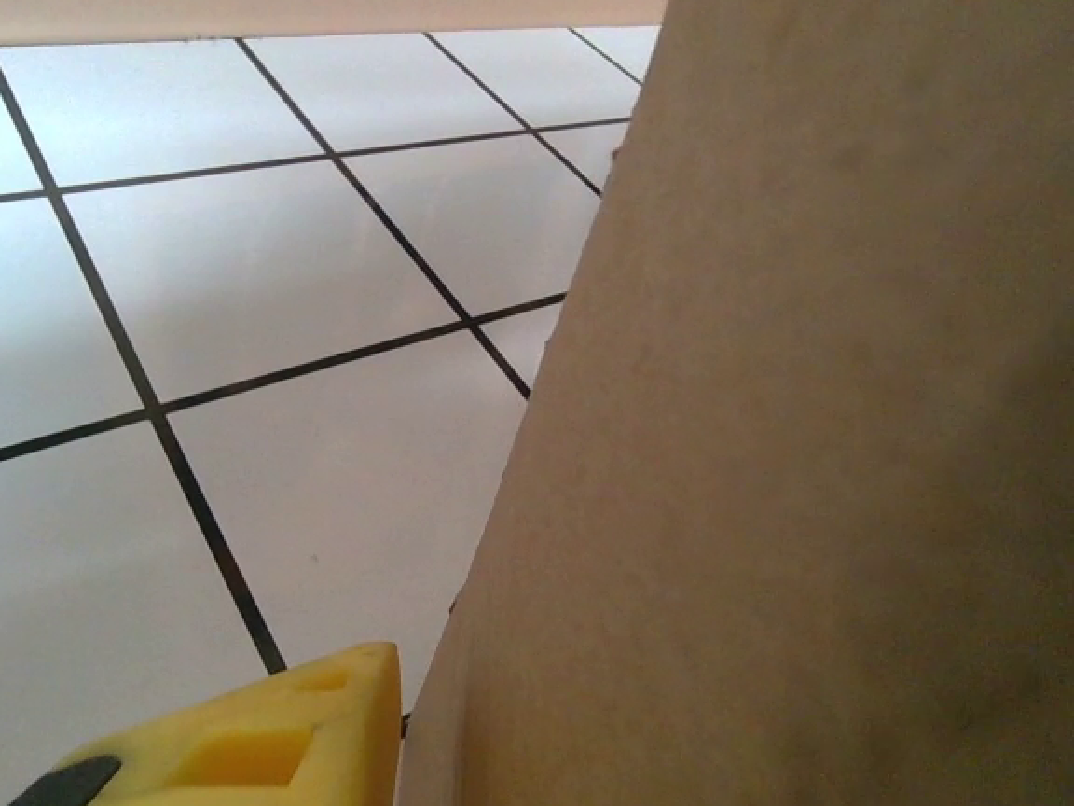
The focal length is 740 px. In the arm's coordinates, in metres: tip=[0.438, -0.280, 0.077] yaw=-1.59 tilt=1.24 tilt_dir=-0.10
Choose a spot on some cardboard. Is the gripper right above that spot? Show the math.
Cardboard: pixel (776, 484)
Where the gripper would land: (484, 681)
Error right in the picture ~ 0.006 m
Error up in the picture ~ -0.010 m (measured parallel to the ground, though from here the point appears above the landing spot)
Picture right, in the arm's axes = (cos(yaw), sin(yaw)) = (cos(-1.59), sin(-1.59)) = (-0.019, -1.000)
Picture up, in the arm's axes = (-sin(yaw), cos(yaw)) = (1.000, -0.019)
Move = error right * picture right + error up * picture up = 0.006 * (-0.019, -1.000) + (-0.010) * (1.000, -0.019) = (-0.010, -0.006) m
New position = tip + move = (0.438, -0.280) + (-0.010, -0.006) = (0.428, -0.286) m
Length of the move = sqrt((-0.010)**2 + (-0.006)**2) = 0.012 m
Lined up (within 0.02 m)? 0.012 < 0.02, so yes
